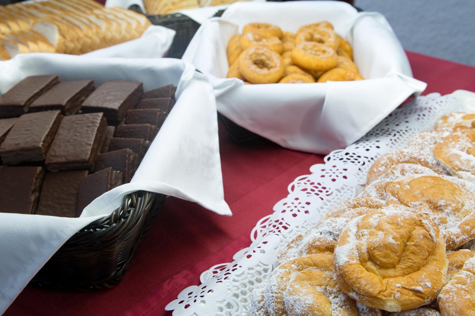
The sugar-coated donut located at <391, 259> has a width of 10.1 centimeters.
Edge to edge, the chocolate layer bar located at <64, 97> spans 4.7 centimeters.
Along its longest axis, the ring-shaped pastry located at <314, 56> measures 7.3 centimeters.
Straight-line distance, the chocolate layer bar located at <64, 97> to the sugar-coated donut located at <391, 259>: 47.9 centimeters.
The z-distance from the camera to the sugar-coated donut located at <391, 259> is 44.6 centimeters.
Out of the chocolate layer bar located at <64, 97> and the ring-shaped pastry located at <314, 56>, closest to the camera is the chocolate layer bar.
